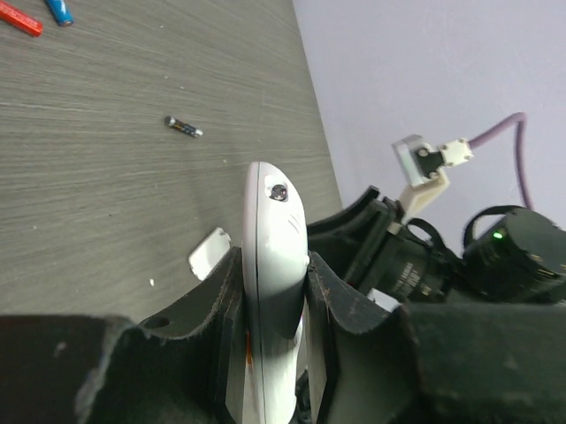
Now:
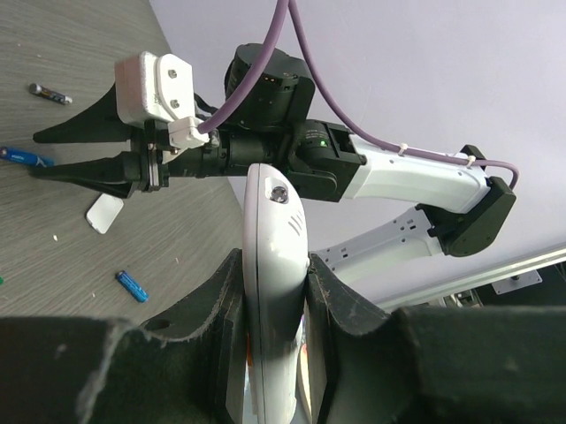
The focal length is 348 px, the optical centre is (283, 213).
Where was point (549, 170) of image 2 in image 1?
out of view
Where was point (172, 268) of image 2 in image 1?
hidden
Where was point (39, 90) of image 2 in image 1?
[172, 123]
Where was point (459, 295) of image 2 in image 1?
out of view
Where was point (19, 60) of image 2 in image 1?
[162, 92]
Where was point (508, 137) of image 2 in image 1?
out of view
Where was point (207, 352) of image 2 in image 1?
on the gripper
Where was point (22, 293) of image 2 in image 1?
hidden
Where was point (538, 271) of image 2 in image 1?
out of view
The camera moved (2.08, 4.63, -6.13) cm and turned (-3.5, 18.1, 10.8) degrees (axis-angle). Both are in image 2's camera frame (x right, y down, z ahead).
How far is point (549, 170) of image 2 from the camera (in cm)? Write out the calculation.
Match in image 1: out of view, so can't triangulate
Depth ≈ 76.8 cm
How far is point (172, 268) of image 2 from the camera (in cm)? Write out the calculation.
Match in image 1: hidden, so can't triangulate
Depth ≈ 46.0 cm
